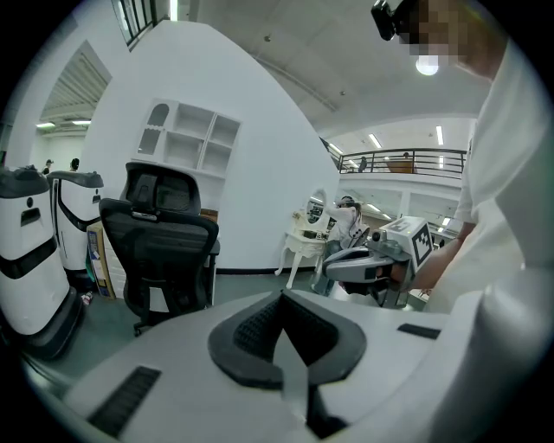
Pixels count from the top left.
### For my depth test, please say which of the chair near [164, 251] and the spot at [232, 276] is the farther object.
the spot at [232, 276]

### distance from camera to the spot at [371, 164]?
roughly 3.67m

### Which of these is closer to the viewer: the spot at [372, 275] or the spot at [335, 139]?
the spot at [372, 275]

### Need to know the nearer one: the spot at [312, 233] or the spot at [387, 146].
the spot at [312, 233]

### Measure the straight-line distance from the chair near [164, 251] to the spot at [372, 275].
roughly 0.63m

### Find the depth of the spot at [332, 289].
roughly 1.94m

### Checking: how far is the spot at [312, 233] from the spot at [371, 164]?
roughly 3.79m

### What distance separates the spot at [335, 139] from the spot at [232, 276]?
roughly 7.13m

